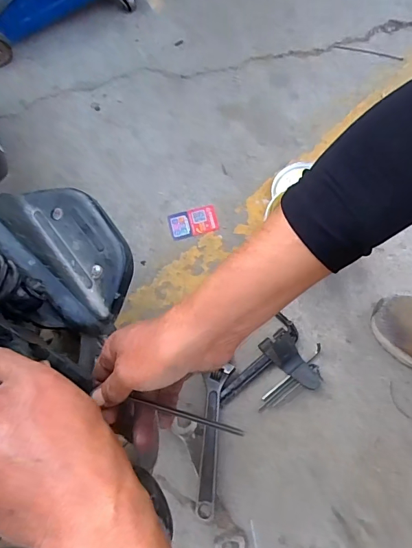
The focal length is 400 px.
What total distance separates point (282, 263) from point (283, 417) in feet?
1.248

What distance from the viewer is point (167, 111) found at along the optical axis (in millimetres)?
827

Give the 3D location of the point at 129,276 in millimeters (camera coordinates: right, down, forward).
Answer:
(-80, 3, 437)

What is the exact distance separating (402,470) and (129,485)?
47.0 cm

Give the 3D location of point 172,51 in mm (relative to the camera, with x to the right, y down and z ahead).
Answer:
(-70, -475, 894)

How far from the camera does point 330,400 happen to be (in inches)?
22.97

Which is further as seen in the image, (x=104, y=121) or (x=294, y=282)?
(x=104, y=121)

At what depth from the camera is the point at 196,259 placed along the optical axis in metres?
0.704

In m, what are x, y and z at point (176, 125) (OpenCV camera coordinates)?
(-0.056, -0.291, 0.813)

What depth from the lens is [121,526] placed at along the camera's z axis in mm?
206

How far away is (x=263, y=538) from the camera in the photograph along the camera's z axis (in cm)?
52.1

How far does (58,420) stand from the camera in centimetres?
23.5

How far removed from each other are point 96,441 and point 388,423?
0.477 meters

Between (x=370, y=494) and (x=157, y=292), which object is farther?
(x=157, y=292)

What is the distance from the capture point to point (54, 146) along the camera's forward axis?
82.1cm

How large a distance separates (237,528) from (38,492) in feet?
1.340

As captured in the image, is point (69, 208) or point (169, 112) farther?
point (169, 112)

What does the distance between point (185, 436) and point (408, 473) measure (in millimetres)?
318

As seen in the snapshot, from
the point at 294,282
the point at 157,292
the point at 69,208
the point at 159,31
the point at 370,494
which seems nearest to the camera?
the point at 294,282

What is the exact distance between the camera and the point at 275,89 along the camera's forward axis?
0.820 m

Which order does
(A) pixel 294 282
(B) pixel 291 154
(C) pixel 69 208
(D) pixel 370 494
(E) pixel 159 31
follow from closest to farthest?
(A) pixel 294 282
(C) pixel 69 208
(D) pixel 370 494
(B) pixel 291 154
(E) pixel 159 31

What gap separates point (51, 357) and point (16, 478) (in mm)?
154

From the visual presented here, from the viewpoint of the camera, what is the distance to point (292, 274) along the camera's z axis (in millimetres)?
280
